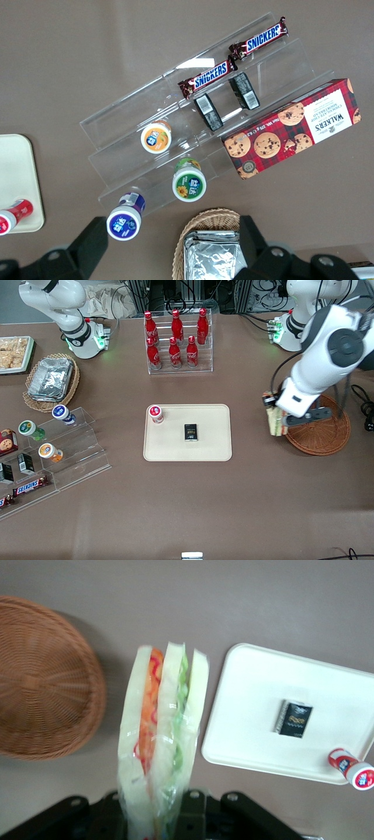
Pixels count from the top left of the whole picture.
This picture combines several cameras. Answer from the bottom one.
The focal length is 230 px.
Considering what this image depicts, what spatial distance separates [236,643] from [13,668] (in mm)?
429

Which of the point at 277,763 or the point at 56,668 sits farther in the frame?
the point at 277,763

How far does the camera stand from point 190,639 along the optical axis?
1.434 feet

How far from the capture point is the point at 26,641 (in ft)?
1.348

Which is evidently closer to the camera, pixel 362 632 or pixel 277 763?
pixel 362 632

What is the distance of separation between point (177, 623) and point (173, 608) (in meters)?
0.026

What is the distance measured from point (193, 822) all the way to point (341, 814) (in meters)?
0.672

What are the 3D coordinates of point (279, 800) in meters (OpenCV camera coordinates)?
(0.226, 0.243, 0.560)

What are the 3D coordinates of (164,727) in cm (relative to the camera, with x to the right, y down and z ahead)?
(-1.3, 1.4, 12.8)

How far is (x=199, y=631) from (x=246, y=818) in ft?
1.263

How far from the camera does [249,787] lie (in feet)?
1.786

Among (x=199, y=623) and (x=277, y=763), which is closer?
(x=199, y=623)

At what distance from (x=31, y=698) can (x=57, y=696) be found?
52mm

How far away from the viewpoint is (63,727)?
1.519 ft

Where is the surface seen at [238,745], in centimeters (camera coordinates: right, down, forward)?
(11.3, 9.6, 50.9)

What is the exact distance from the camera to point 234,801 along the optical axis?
0.356ft

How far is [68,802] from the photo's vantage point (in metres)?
0.104

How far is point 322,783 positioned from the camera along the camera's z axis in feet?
1.800

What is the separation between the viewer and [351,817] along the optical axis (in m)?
0.583

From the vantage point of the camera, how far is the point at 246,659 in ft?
1.482

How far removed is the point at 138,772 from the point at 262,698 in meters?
0.403

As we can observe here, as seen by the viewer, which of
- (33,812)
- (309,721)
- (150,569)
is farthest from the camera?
(33,812)

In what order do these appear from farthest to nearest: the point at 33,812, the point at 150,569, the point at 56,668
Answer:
the point at 33,812 > the point at 56,668 > the point at 150,569
